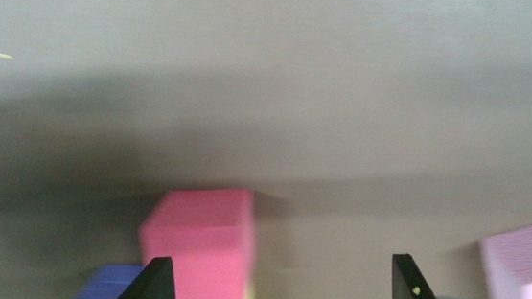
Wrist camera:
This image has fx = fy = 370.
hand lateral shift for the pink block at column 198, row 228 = Left 5.5 cm
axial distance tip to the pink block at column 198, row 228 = 5.8 cm
